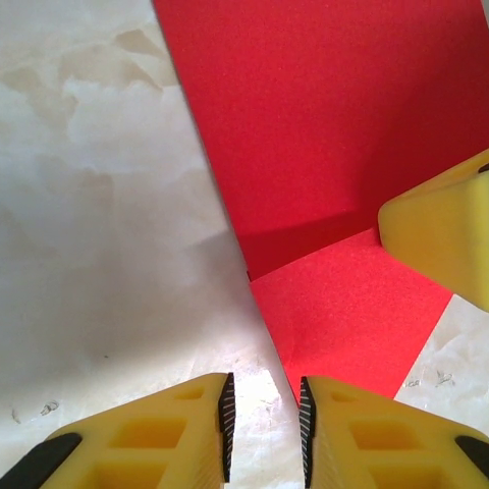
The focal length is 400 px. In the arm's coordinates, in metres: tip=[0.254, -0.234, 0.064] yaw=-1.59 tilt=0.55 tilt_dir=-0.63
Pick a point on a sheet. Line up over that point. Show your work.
Sheet: at (354, 306)
Where the gripper would land: (220, 342)
Gap right in the picture ≈ 0.047 m
Gap up in the picture ≈ 0.013 m
Picture right, in the arm's axes = (cos(yaw), sin(yaw)) = (cos(-1.59), sin(-1.59)) = (-0.019, -1.000)
Picture up, in the arm's axes = (-sin(yaw), cos(yaw)) = (1.000, -0.019)
Move = gap right × picture right + gap up × picture up = 0.047 × (-0.019, -1.000) + 0.013 × (1.000, -0.019) = (0.012, -0.047) m
New position = tip + move = (0.254, -0.234) + (0.012, -0.047) = (0.266, -0.281) m
Distance to move = √(0.012² + (-0.047)²) = 0.049 m
Lined up before moving (within 0.02 m)? 0.049 ≥ 0.02, so no
